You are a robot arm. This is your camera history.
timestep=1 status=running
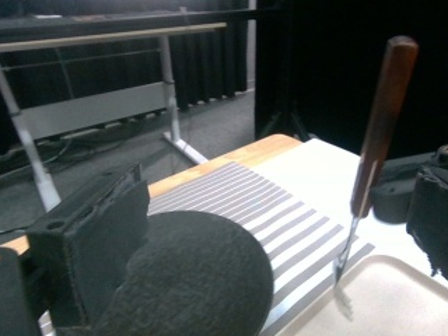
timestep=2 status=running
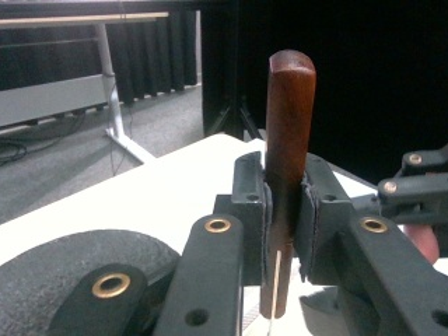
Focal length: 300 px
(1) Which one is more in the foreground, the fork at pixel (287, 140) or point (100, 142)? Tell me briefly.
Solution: The fork at pixel (287, 140).
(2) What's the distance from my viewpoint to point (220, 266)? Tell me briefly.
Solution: Its depth is about 5.8 cm.
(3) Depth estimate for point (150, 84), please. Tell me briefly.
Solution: Estimated at 243.4 cm.
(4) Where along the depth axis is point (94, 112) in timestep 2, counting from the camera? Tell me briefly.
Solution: 221.6 cm or so.
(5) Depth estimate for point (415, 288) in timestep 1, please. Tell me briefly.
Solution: 30.5 cm or so.
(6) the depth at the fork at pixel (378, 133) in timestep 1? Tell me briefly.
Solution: About 14.3 cm.
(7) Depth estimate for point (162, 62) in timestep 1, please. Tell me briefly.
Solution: The depth is 172.5 cm.
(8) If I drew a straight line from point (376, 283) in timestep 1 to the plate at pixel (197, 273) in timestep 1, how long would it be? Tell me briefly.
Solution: roughly 19.3 cm
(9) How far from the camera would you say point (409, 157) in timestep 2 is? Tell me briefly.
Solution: It's about 14.1 cm away.
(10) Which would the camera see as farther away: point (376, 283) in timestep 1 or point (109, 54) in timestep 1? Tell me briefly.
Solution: The more distant is point (109, 54) in timestep 1.
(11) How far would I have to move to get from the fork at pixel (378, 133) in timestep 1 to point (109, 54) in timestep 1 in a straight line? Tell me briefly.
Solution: About 202.9 cm apart.
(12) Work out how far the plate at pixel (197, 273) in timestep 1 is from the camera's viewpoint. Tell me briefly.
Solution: 33.4 cm, roughly.
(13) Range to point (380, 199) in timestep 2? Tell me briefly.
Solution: Roughly 12.8 cm from the viewpoint.
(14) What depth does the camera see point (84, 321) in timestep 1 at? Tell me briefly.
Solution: It's about 6.9 cm away.
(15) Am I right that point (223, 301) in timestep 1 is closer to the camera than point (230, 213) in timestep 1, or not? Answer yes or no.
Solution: Yes
